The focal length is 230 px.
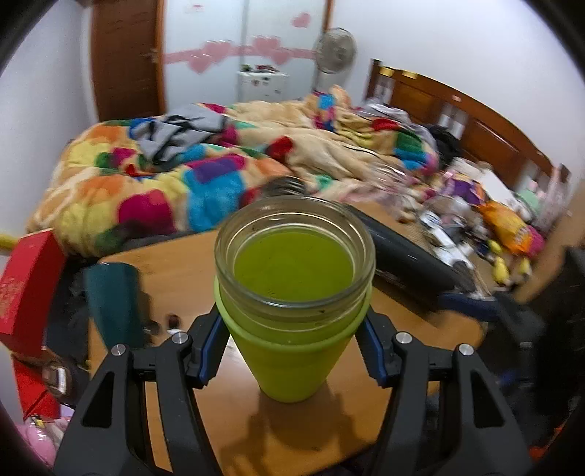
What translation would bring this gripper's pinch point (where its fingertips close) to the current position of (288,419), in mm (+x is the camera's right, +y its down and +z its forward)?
(-4, 136, 28)

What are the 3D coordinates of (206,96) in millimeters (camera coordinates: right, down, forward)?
(-780, -1258, 1634)

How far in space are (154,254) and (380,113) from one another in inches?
34.26

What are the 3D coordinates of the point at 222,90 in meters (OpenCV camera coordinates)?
(-0.635, -1.319, 1.653)

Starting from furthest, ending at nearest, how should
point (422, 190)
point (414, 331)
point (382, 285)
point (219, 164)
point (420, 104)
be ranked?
point (420, 104) > point (422, 190) > point (219, 164) > point (382, 285) > point (414, 331)

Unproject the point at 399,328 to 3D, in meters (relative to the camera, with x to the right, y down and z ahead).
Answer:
(0.130, 0.112, 0.235)

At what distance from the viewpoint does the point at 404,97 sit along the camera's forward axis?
112.8 centimetres

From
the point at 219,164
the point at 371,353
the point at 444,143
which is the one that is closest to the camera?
the point at 371,353

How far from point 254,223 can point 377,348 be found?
65mm

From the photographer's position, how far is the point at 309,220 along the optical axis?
0.087 m

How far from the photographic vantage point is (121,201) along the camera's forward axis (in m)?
0.378

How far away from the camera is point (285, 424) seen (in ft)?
0.507

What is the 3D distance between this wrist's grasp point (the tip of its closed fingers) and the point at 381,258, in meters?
0.171

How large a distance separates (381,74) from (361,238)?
68.23 inches

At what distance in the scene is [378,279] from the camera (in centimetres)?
28.9

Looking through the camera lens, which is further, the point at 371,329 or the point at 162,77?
the point at 162,77

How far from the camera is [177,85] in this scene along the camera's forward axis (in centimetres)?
143.4

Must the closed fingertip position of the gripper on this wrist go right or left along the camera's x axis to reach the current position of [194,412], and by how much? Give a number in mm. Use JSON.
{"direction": "left", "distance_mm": 26}

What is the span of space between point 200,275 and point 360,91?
1865mm

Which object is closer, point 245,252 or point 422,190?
point 245,252

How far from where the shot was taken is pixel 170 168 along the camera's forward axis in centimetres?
56.5

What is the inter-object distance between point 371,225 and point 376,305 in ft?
0.333

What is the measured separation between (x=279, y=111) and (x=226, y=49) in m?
1.244

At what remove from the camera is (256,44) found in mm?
1428

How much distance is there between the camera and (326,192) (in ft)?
1.975

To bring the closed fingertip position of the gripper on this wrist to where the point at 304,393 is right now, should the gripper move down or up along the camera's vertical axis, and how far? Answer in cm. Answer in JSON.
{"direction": "down", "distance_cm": 8.1}
